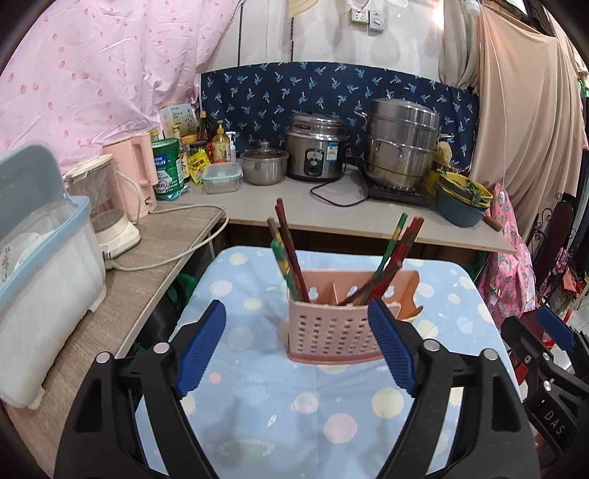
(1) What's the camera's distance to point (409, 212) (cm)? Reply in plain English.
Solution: 72.1 centimeters or so.
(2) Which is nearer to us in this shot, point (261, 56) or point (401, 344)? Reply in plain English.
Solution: That's point (401, 344).
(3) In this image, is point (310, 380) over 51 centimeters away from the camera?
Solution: No
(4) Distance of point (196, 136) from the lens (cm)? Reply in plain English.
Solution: Roughly 91.5 centimeters from the viewpoint.
